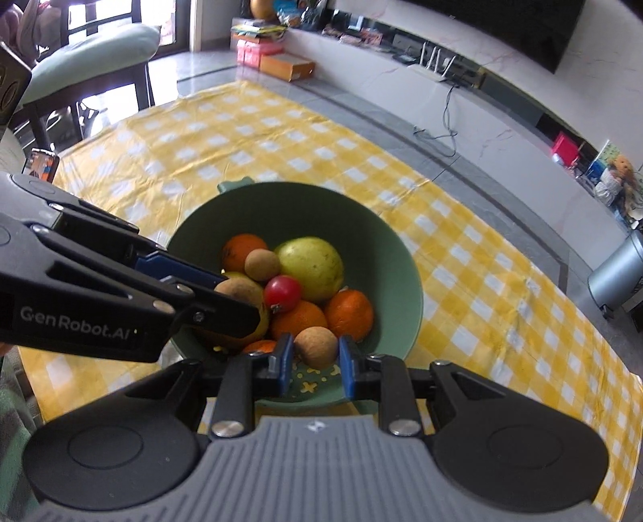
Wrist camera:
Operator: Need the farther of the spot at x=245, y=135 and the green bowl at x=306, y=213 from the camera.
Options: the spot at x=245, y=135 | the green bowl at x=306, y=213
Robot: the spot at x=245, y=135
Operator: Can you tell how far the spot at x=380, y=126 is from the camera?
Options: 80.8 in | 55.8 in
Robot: 55.8 in
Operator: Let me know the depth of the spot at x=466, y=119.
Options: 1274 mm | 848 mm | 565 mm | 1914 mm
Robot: 1274 mm
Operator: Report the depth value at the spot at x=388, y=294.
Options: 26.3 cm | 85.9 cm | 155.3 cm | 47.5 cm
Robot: 26.3 cm
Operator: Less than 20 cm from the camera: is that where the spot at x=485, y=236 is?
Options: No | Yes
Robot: No
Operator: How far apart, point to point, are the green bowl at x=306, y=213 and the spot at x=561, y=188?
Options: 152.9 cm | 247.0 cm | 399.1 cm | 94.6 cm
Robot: 152.9 cm
